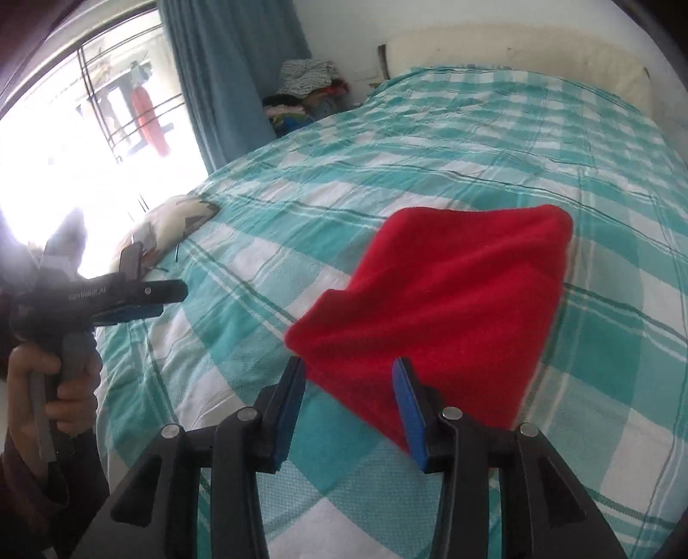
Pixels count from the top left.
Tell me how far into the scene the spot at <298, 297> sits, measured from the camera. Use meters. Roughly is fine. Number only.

0.29

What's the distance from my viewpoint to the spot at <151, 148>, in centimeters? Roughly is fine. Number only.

143

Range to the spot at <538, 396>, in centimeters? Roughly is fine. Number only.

14

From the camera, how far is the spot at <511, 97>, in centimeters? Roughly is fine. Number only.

72

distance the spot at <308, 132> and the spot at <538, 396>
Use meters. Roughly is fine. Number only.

1.17

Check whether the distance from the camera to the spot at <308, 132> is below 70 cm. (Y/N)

N.

